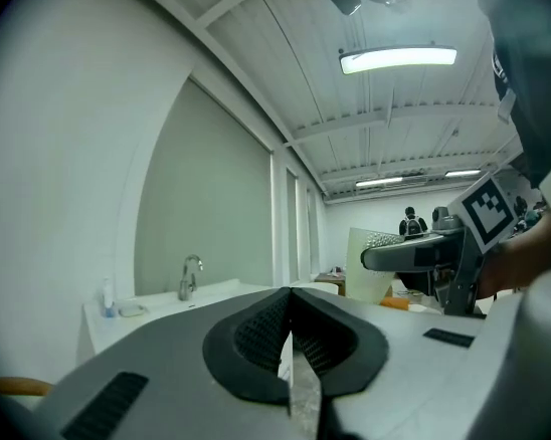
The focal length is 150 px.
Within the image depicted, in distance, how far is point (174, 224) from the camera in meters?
0.907

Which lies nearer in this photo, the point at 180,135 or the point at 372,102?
the point at 180,135

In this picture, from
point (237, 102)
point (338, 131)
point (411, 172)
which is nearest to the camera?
point (237, 102)

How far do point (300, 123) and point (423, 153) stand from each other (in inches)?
112.73

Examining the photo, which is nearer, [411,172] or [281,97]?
[281,97]

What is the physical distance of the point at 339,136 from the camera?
7.192 ft

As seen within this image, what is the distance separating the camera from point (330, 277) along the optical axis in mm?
2238

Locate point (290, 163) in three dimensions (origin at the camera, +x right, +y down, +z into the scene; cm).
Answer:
(23.9, -97.0, 246.5)

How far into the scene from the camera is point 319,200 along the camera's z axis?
12.507ft

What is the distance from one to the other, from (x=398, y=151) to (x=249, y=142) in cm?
294.0

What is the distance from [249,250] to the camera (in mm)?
1554

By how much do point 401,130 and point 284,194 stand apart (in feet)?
7.616

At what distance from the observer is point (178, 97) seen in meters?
0.892

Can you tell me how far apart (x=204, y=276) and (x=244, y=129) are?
163.9cm

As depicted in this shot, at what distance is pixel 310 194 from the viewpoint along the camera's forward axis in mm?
3520

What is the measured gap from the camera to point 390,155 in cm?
253.6

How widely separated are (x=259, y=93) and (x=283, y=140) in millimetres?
929

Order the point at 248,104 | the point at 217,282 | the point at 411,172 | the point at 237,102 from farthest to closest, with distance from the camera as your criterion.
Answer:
the point at 411,172, the point at 248,104, the point at 237,102, the point at 217,282

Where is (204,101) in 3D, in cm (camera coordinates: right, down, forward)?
(-67.8, -107.4, 112.2)

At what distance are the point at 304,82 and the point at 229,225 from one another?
1.749 meters

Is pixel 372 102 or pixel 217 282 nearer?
pixel 217 282

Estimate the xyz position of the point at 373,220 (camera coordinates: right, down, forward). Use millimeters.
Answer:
(2677, 33, 3657)

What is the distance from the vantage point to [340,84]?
128.3 centimetres
